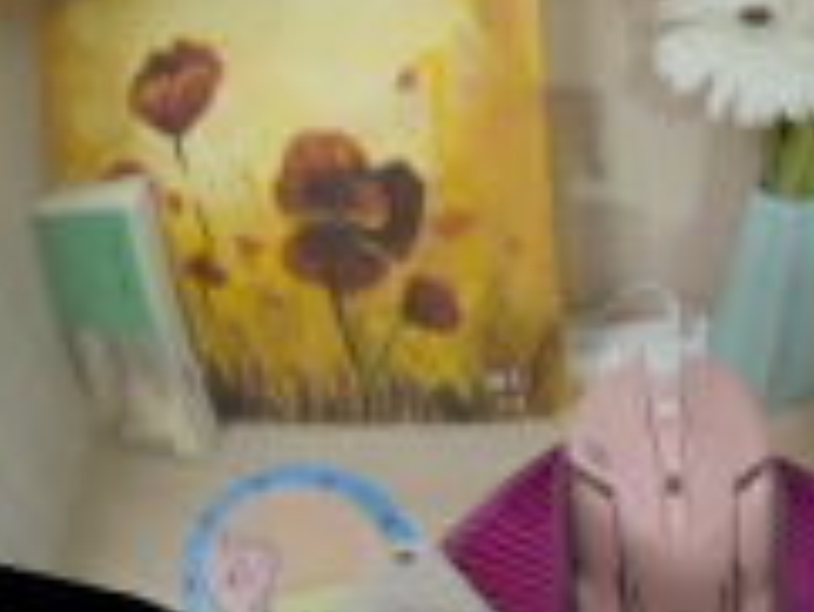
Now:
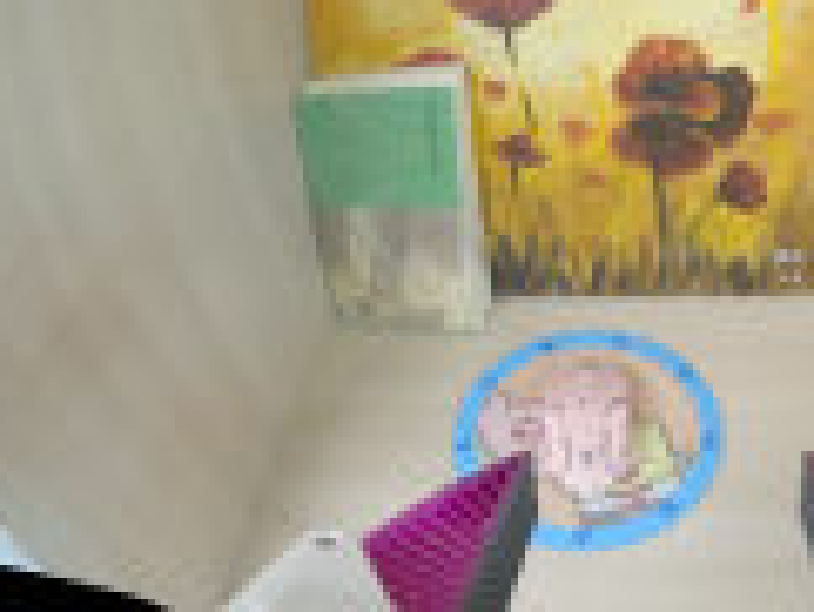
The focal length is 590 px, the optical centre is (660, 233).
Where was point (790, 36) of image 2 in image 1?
[458, 114]
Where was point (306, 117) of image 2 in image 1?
[40, 236]
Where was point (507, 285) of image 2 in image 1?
[229, 411]
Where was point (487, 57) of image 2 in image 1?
[164, 167]
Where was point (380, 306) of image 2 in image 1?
[126, 428]
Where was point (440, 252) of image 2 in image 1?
[152, 380]
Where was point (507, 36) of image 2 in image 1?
[177, 143]
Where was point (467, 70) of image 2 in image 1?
[150, 183]
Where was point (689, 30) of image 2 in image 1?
[341, 120]
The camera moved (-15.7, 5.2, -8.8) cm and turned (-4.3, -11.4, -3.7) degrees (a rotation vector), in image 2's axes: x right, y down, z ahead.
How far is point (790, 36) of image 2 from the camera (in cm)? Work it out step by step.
In image 1: (458, 114)
Lens distortion: too large to triangulate
Depth by eye ≈ 45.8 cm
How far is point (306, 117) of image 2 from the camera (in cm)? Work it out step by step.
In image 1: (40, 236)
Lens distortion: too large to triangulate
Depth by eye ≈ 46.0 cm
